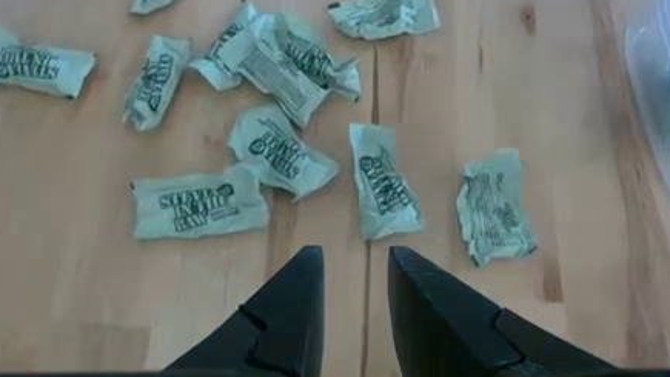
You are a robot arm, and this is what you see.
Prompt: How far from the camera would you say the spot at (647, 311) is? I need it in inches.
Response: 8.7

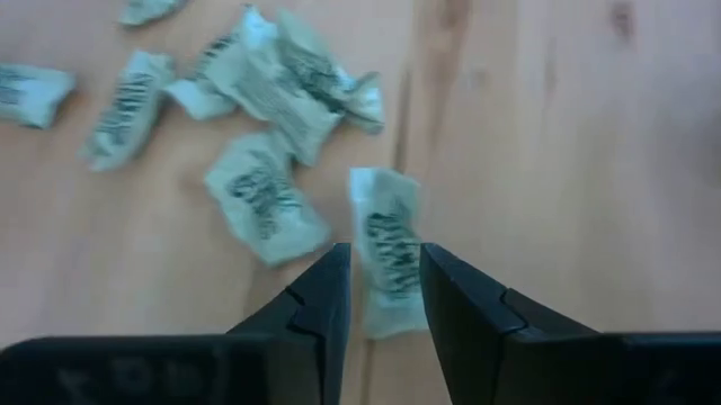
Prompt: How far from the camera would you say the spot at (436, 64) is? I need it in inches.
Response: 5.8

